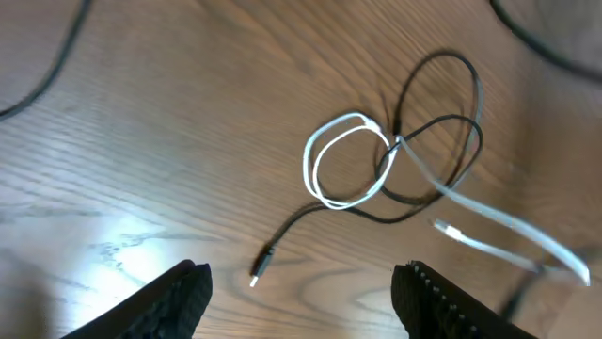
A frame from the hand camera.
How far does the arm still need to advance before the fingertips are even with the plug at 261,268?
18.0 cm more.
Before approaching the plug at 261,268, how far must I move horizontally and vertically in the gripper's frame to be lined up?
You'd move 4.5 cm to the left and 17.1 cm down.
